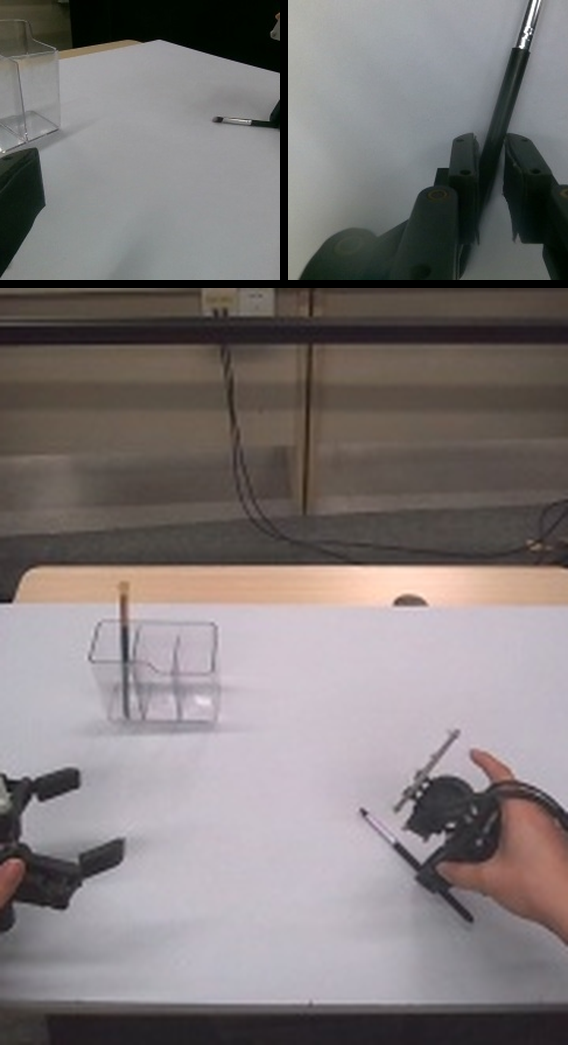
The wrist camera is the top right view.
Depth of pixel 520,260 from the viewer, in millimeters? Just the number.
109

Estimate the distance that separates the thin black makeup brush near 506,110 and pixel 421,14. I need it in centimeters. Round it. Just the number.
5

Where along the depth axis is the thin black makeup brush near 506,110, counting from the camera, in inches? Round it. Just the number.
4

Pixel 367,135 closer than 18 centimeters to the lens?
yes

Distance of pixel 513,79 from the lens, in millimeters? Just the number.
98

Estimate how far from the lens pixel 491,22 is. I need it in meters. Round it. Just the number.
0.10

